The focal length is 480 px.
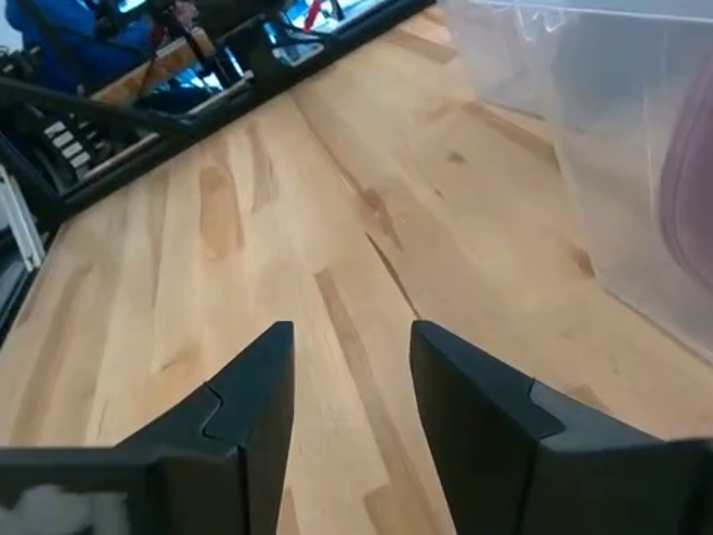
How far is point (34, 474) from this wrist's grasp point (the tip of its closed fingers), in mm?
81

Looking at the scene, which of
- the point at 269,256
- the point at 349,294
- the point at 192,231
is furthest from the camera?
the point at 192,231

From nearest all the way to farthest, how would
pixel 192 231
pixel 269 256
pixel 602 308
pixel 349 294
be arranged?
pixel 602 308, pixel 349 294, pixel 269 256, pixel 192 231

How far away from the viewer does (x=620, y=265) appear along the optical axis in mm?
214

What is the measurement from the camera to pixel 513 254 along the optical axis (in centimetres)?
26.3

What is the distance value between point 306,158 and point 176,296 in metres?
0.18

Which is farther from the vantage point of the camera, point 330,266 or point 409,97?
point 409,97

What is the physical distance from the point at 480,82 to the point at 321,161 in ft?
0.49

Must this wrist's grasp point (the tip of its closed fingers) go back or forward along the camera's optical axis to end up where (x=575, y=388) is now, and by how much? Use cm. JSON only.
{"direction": "forward", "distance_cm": 8.7}

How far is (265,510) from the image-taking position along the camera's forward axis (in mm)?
72

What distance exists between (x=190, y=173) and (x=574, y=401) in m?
0.56

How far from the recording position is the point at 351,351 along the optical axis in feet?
0.85

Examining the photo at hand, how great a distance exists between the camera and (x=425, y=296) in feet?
0.87

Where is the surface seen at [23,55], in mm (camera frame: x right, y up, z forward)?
(-1061, 675, 1436)

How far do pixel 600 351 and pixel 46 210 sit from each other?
2.231ft

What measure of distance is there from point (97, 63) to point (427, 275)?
1.66m

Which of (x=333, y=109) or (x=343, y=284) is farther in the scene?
(x=333, y=109)

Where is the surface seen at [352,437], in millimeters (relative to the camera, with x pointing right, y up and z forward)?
(-2, -78, 220)

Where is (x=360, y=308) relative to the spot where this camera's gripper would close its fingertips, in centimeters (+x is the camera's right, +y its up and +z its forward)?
(0.1, -0.5, 17.1)

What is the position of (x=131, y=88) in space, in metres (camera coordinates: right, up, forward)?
(-0.708, 0.564, 1.456)

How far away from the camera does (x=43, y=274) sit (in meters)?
0.53

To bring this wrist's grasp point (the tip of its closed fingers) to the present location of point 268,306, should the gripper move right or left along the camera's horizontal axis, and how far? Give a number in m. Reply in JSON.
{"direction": "left", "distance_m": 0.060}

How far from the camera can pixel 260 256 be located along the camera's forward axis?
14.45 inches

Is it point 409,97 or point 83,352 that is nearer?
point 83,352

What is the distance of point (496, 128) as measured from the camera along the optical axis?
360mm

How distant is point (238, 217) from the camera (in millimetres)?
429

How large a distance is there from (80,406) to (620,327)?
1.086 ft
